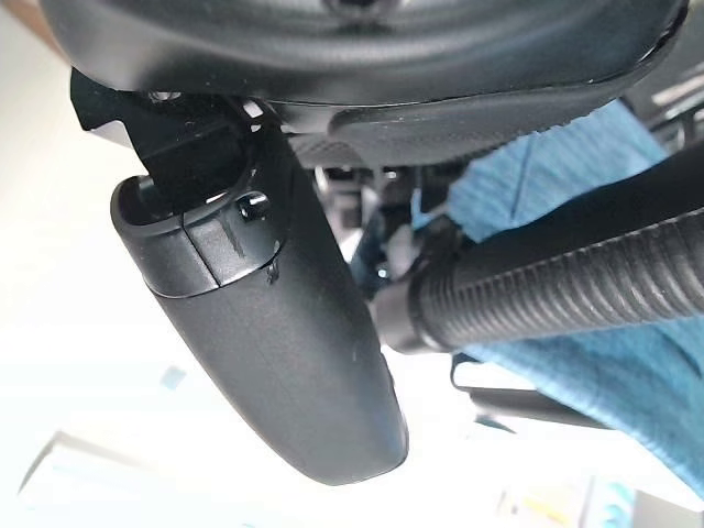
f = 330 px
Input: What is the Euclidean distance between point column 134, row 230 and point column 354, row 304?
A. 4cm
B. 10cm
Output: A
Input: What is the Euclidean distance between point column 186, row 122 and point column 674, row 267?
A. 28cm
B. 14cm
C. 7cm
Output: B
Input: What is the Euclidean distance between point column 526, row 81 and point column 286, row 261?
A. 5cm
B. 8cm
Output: A
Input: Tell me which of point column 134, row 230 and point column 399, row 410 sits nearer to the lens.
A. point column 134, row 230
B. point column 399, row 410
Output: A
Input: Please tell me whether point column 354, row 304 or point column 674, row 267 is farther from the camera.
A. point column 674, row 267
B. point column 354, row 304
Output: A
